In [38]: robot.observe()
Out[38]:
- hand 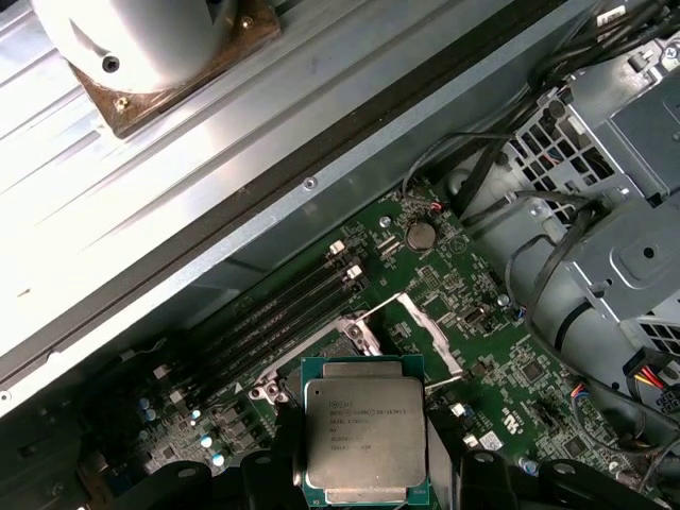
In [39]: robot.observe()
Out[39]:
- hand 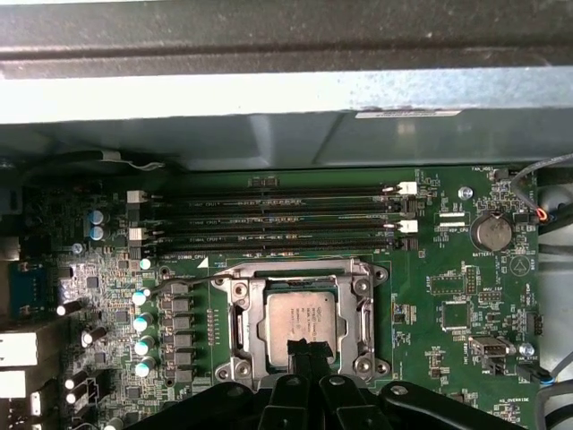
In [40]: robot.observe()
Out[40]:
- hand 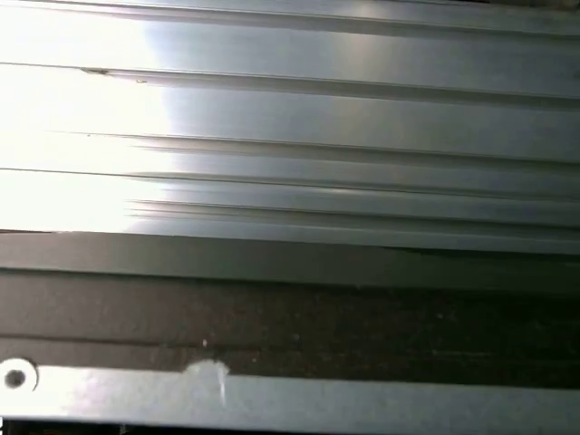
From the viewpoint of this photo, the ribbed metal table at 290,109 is 0.216 meters away.
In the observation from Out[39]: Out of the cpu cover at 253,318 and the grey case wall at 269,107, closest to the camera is the grey case wall.
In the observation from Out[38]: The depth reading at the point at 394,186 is 0.305 meters.
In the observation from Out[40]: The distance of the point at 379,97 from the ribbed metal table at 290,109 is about 0.055 meters.
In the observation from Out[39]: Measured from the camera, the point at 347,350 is 0.201 meters away.
